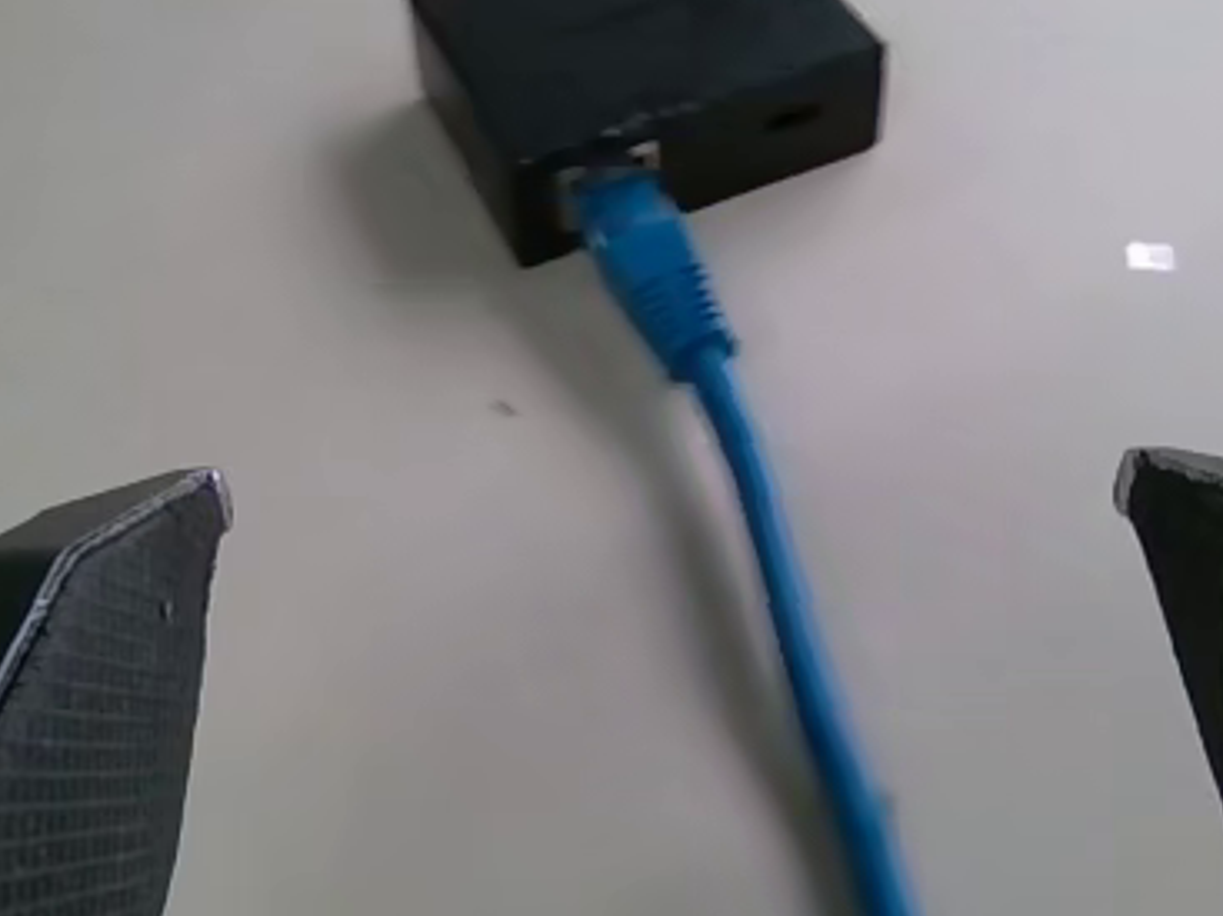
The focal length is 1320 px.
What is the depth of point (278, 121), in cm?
20.1
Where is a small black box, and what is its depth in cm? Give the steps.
Position in the image: (681, 34)
Edges: (451, 135), (842, 2)
Span in pixels = sqrt((842 - 451)^2 + (135 - 2)^2) = 413 px
True span ≈ 5.9 cm
Depth = focal length * true span / span in pixels = 1320 * 5.9 / 413 = 18.9 cm
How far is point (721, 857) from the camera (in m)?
0.127
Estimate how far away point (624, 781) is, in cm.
13.2
